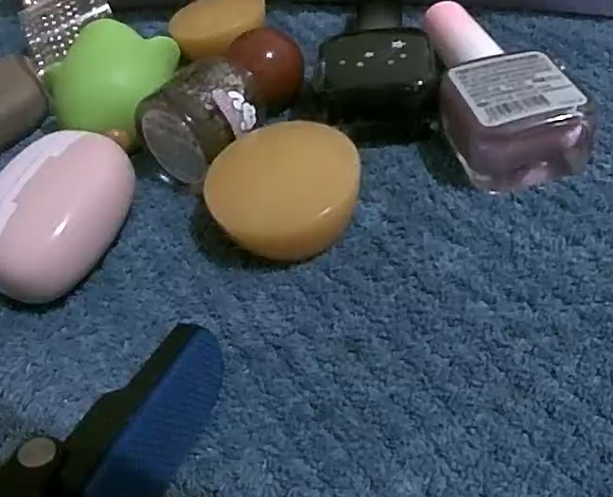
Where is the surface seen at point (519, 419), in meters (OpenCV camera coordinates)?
(0.038, 0.033, 0.101)

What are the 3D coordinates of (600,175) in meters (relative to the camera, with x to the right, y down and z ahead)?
(0.075, -0.018, 0.134)

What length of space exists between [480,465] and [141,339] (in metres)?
0.079

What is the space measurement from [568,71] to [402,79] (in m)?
0.063

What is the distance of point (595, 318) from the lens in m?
0.110

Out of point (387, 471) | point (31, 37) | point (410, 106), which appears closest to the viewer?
point (387, 471)

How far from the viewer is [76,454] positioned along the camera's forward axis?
3.11 inches

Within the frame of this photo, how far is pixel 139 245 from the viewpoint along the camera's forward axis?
0.496ft

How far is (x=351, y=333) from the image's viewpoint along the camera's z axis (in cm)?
12.3

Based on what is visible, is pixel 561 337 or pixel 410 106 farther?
pixel 410 106

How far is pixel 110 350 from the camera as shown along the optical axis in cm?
13.1

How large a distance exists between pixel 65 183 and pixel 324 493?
0.308ft

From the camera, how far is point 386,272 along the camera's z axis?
0.130 metres

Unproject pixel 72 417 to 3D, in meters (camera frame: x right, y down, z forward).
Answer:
(-0.055, 0.039, 0.121)

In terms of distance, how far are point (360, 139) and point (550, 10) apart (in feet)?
0.326

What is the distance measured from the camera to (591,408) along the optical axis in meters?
0.098

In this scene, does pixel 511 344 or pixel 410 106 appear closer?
pixel 511 344

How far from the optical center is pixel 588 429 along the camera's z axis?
0.096 metres

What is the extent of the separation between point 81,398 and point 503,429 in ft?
0.298

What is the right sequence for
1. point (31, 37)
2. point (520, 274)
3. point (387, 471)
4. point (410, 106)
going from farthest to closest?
1. point (31, 37)
2. point (410, 106)
3. point (520, 274)
4. point (387, 471)

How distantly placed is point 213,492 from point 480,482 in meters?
0.050

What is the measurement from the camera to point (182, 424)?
0.101 m

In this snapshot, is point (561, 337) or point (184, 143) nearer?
point (561, 337)
